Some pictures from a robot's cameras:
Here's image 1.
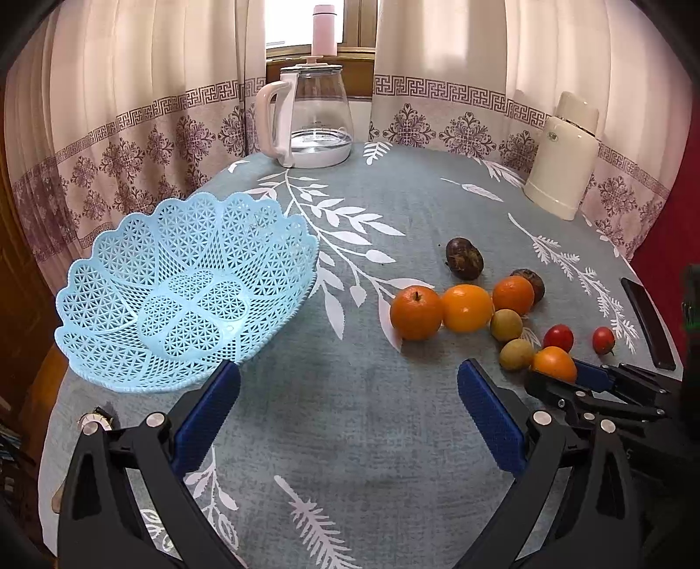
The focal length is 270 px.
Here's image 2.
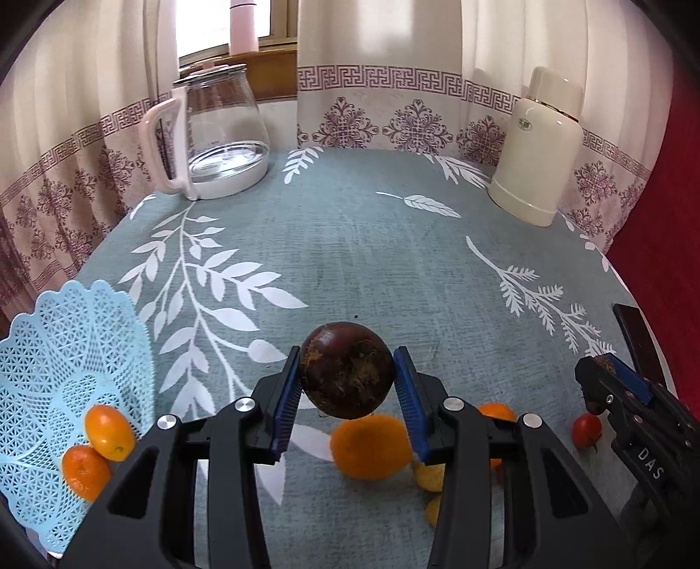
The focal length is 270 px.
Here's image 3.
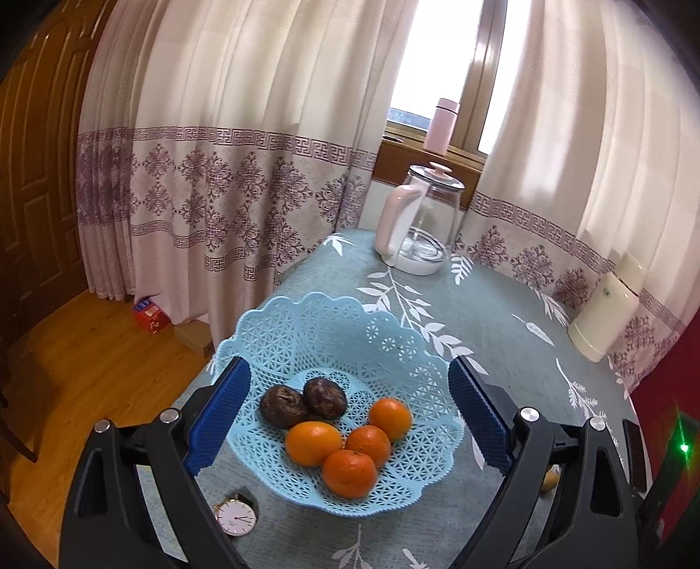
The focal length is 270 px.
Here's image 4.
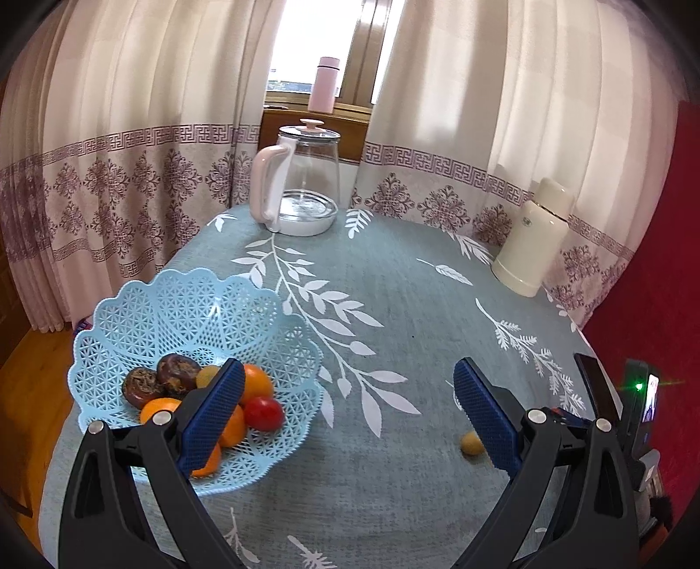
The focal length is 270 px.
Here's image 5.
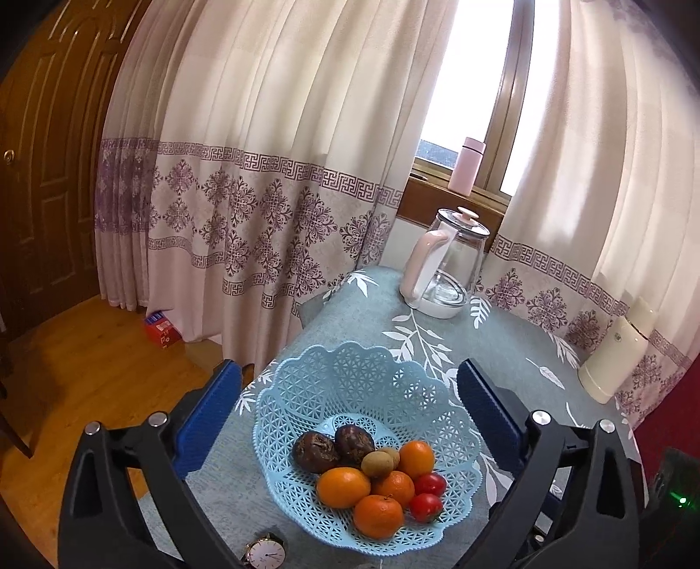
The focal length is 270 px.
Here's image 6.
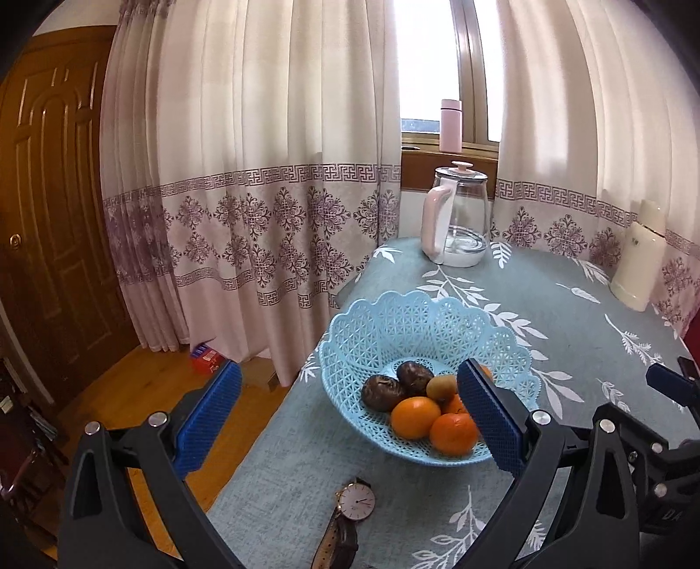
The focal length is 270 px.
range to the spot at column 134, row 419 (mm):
876
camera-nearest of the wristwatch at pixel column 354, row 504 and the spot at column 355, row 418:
wristwatch at pixel column 354, row 504
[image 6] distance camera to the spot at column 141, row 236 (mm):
1002
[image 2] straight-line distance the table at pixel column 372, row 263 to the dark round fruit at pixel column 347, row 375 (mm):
160
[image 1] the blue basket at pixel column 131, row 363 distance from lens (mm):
137
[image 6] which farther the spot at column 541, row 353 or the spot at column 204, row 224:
spot at column 204, row 224
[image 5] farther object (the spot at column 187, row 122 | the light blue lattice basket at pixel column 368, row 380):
spot at column 187, row 122
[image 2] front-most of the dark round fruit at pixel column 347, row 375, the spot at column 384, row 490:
dark round fruit at pixel column 347, row 375
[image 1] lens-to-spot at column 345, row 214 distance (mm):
317
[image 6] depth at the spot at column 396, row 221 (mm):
755
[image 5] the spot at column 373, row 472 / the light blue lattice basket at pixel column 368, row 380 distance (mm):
117
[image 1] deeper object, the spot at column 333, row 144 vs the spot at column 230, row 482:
spot at column 333, row 144
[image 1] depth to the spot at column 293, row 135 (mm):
422
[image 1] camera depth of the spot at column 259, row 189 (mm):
354
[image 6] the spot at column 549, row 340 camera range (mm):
312
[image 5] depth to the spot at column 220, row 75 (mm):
670
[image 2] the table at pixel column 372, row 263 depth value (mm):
248
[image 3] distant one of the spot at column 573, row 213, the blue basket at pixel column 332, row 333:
spot at column 573, row 213
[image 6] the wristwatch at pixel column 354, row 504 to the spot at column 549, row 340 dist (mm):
344
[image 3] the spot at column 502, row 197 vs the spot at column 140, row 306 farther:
spot at column 140, row 306
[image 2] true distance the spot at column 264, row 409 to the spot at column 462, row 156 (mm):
614
